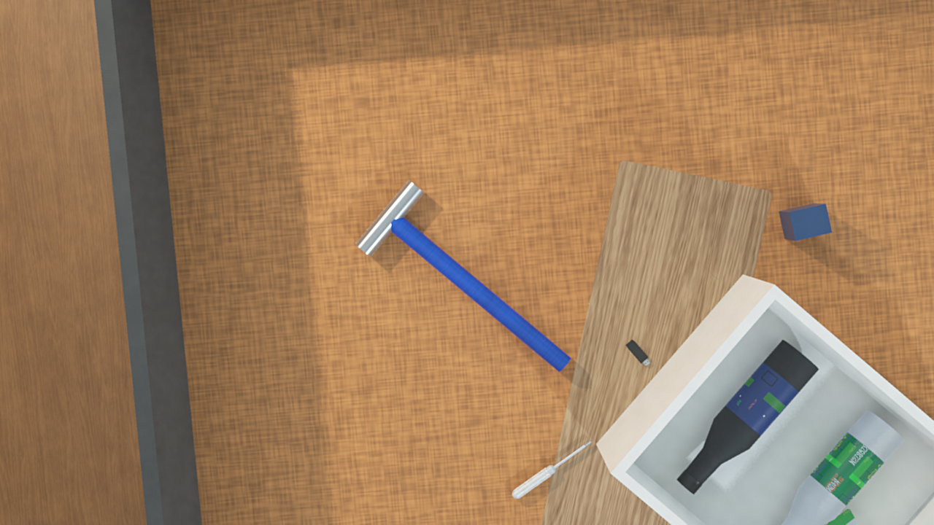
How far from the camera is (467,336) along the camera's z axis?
164.8 cm

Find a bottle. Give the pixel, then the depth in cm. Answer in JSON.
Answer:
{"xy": [750, 412], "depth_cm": 159.0}

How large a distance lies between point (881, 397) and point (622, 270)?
1.195 ft

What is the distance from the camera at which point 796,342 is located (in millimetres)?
1644

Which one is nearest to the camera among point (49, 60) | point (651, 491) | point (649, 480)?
point (651, 491)

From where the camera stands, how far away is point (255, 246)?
64.62 inches

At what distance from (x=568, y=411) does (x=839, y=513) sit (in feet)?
1.28

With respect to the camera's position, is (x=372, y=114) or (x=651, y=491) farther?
(x=372, y=114)

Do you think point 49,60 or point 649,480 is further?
point 49,60

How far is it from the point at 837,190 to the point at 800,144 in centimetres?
7.9

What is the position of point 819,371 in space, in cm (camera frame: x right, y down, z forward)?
(47.1, 14.6, 164.6)

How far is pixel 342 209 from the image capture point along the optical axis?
163.8 cm

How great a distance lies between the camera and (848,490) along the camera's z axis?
5.238 feet

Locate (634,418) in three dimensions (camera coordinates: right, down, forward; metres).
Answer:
(0.215, 0.201, 1.578)

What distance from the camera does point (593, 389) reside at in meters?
1.65

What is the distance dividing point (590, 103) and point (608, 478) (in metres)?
0.50

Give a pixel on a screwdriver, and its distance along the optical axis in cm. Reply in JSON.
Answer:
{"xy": [541, 476], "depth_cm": 164.7}

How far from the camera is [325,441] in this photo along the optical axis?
1.66 meters

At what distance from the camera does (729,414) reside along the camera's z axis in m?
1.60
